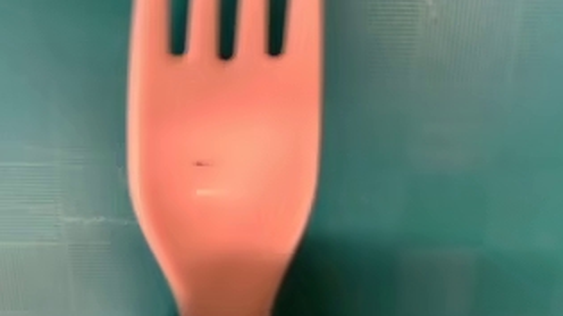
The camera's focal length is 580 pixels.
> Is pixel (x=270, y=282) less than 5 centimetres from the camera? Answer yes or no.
no
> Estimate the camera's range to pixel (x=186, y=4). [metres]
about 0.073 metres
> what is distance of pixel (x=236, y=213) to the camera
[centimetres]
about 7.8 centimetres
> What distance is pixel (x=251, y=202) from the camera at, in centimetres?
about 7.7 centimetres
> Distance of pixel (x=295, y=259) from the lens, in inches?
about 3.5 inches
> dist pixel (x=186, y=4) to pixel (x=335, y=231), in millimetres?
about 40 millimetres
